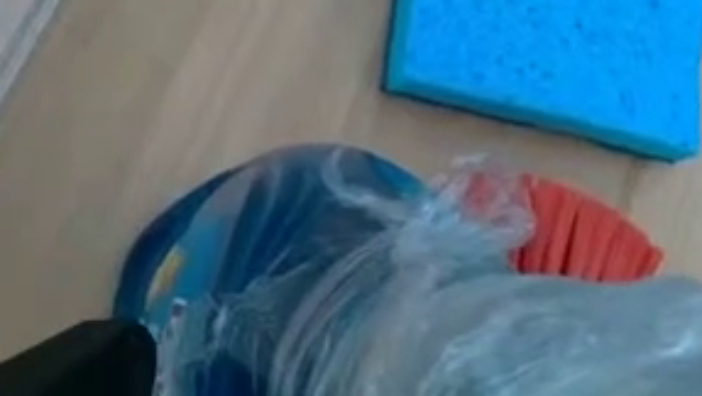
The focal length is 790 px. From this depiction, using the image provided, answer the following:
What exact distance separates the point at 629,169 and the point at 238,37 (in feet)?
0.426

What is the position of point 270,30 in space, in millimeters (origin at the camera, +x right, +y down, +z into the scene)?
(-21, -45, 210)

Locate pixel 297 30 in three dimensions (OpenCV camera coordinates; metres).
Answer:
(-0.014, -0.045, 0.213)

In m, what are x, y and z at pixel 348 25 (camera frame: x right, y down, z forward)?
(-0.001, -0.048, 0.219)

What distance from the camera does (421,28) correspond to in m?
0.209

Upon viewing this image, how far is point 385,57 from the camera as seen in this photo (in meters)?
0.222

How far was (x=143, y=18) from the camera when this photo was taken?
198mm

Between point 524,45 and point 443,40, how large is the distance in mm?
28

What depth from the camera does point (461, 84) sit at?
0.695 ft

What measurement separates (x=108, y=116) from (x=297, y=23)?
56 millimetres

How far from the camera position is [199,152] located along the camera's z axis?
0.658 feet

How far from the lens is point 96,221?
0.190m

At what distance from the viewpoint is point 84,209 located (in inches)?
7.45

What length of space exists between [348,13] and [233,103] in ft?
0.140

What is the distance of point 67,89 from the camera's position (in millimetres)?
190

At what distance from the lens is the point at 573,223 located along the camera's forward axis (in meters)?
0.206
